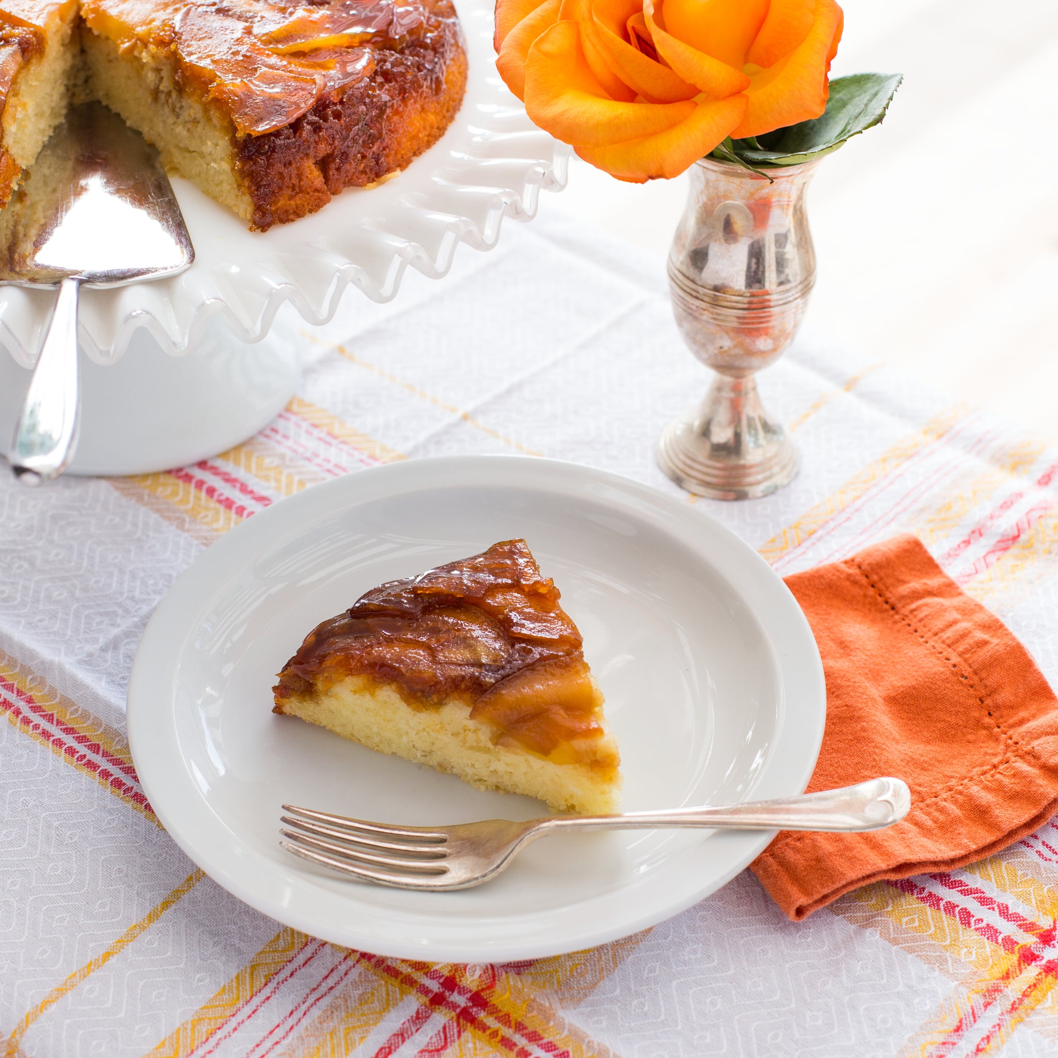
Side to side, the width of the slice of cake at 464,682 is about 7 cm.
The bigger of the two, the silver fork at 508,838 or the fork handle at 776,813, is the silver fork.
For the white dessert plate at 641,647, the width is 21 cm.
The width of the silver vase at 737,324 is 4 cm.
